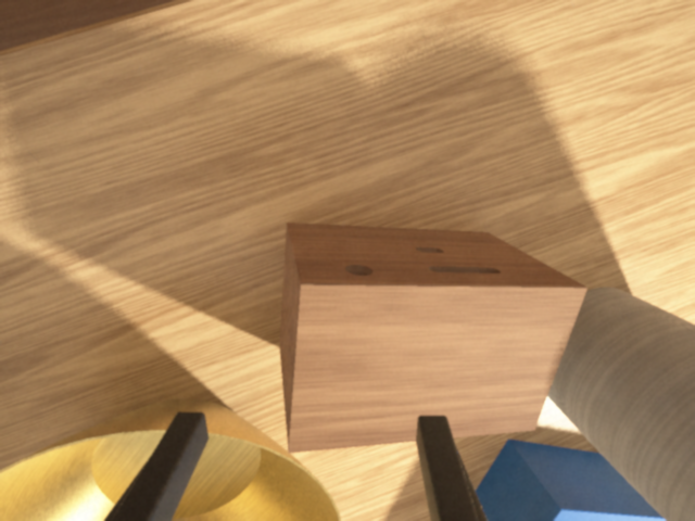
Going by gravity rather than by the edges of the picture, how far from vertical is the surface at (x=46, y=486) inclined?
34 degrees
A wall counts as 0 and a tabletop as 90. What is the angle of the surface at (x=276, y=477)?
35 degrees
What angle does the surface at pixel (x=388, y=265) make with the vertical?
0 degrees
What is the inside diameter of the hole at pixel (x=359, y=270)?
1 cm
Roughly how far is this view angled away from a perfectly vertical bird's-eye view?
25 degrees
